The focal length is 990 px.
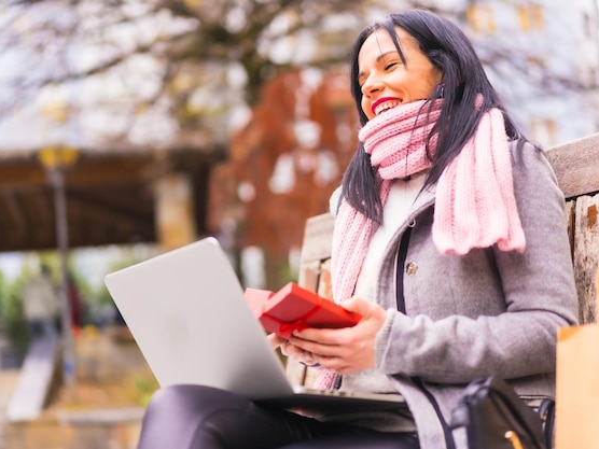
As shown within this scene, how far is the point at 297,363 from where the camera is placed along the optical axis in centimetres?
285

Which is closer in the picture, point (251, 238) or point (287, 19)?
point (251, 238)

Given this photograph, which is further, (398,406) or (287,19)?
(287,19)

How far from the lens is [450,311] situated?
1.89 metres

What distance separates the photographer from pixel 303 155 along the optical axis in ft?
29.4

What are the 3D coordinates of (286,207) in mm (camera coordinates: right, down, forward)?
(-121, -155, 8867)

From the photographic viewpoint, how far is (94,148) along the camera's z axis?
1283 cm

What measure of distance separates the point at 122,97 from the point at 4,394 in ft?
16.1

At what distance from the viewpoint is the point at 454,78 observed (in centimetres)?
208

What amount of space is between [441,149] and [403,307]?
339 millimetres

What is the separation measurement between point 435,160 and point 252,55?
7735 mm

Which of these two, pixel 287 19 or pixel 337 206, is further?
pixel 287 19

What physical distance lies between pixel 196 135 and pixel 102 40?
2323 mm

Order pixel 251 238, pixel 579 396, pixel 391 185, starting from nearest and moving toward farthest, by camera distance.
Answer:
pixel 579 396 < pixel 391 185 < pixel 251 238

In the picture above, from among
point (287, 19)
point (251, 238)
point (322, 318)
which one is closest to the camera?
point (322, 318)

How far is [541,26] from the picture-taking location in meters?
7.68

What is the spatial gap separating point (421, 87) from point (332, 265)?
0.45 metres

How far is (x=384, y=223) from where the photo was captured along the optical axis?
7.16ft

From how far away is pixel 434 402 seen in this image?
174 centimetres

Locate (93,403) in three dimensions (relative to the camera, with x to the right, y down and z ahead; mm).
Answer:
(-2416, 2095, 11547)

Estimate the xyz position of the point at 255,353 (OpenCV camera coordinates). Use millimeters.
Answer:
(-76, 224, 1706)

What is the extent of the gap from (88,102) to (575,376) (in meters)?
11.0

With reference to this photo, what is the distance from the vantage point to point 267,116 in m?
8.78
